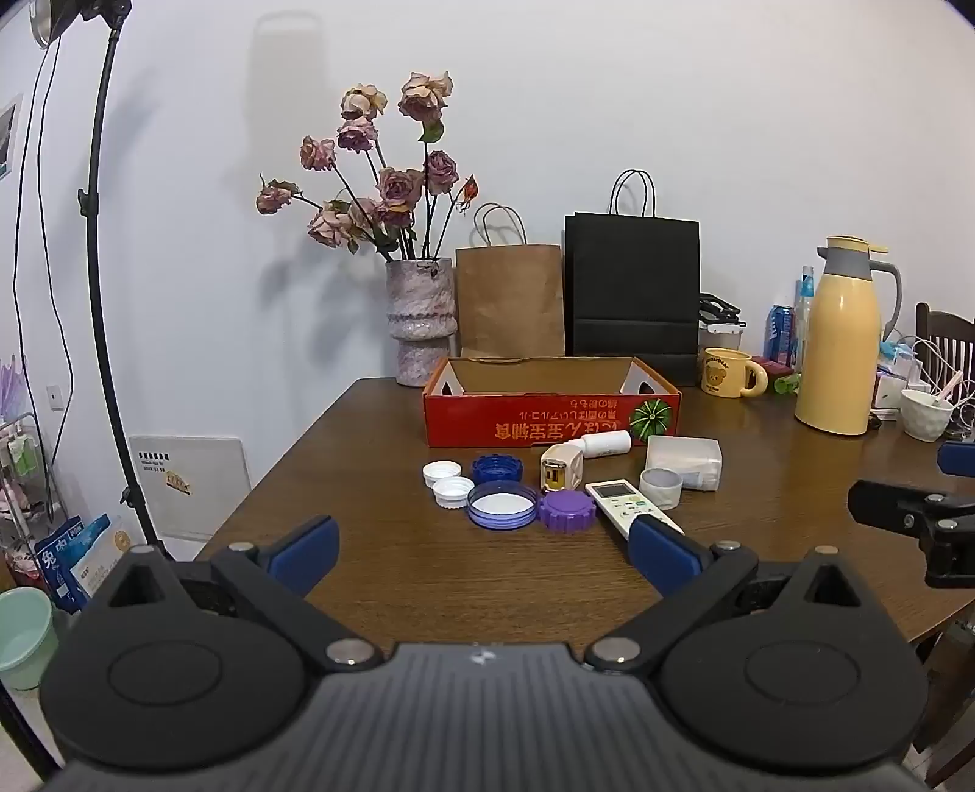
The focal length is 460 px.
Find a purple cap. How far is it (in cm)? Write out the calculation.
Pixel: (567, 511)
Edges: (538, 511), (595, 511)
Size in pixels = 595 - 538 = 57 px
Physical size ≈ 5.2 cm
Distance from the camera = focal length · physical size / size in pixels = 460 · 5.2 / 57 = 42.0 cm
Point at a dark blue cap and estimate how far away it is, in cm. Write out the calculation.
Pixel: (496, 467)
Edges: (470, 471), (523, 466)
Size in pixels = √((523 - 470)² + (471 - 466)²) = 53 px
Physical size ≈ 5.8 cm
Distance from the camera = focal length · physical size / size in pixels = 460 · 5.8 / 53 = 50.3 cm
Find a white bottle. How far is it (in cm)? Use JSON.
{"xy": [607, 441], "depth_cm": 53.8}
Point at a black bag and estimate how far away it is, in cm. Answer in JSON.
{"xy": [632, 292], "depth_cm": 80.6}
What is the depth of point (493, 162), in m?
0.837
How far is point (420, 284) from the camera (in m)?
0.793
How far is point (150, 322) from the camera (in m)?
0.937
